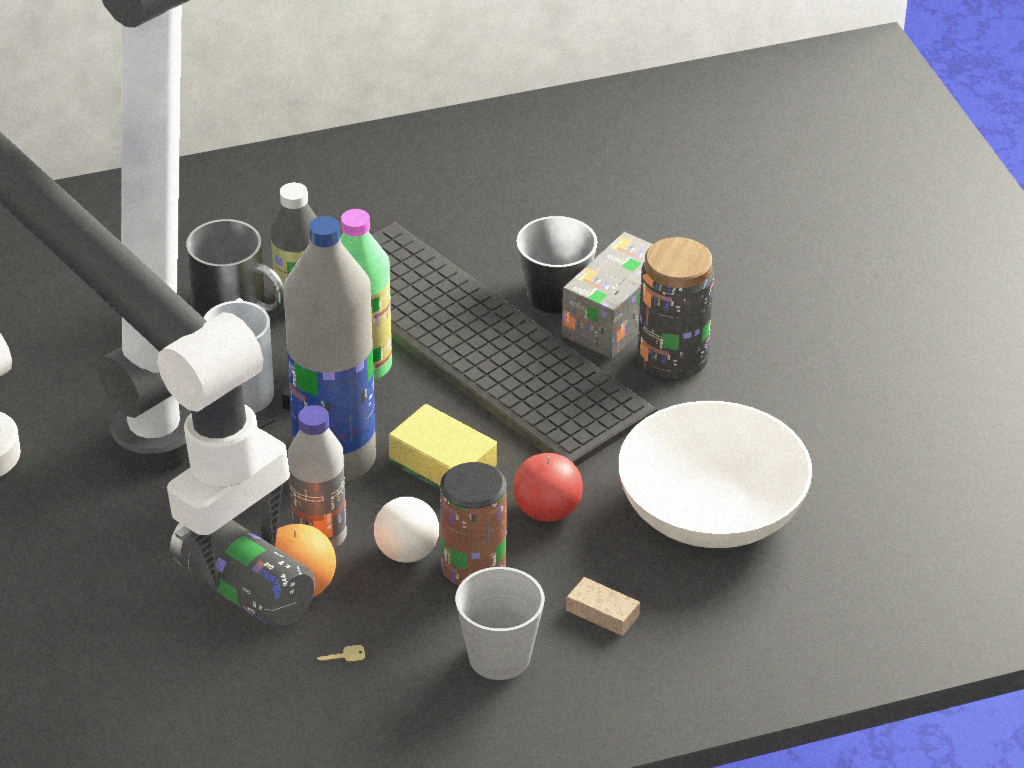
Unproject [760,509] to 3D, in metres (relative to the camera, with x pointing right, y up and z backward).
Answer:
(0.259, -0.131, -2.997)

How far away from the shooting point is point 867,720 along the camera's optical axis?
2808mm

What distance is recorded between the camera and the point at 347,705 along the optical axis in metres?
2.80

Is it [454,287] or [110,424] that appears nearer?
[110,424]

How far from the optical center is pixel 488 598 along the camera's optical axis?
283.7 cm

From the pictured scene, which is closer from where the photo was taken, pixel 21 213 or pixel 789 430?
pixel 21 213

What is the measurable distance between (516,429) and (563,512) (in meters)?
0.16

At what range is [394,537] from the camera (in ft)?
9.52

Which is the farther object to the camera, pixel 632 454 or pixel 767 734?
pixel 632 454

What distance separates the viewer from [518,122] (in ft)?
11.51

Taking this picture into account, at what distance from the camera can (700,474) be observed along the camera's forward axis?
9.963ft

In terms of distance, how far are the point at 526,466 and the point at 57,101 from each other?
0.78 m

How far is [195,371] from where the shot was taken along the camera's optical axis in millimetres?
2538

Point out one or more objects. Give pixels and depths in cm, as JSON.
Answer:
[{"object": "bowl", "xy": [714, 473], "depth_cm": 303.8}, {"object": "ball", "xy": [406, 529], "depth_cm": 289.8}]

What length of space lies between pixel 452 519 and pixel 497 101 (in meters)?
0.84

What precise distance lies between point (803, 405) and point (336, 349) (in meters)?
0.54

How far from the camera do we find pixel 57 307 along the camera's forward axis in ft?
10.63

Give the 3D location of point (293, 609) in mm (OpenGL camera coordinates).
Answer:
(-206, -212, -2710)
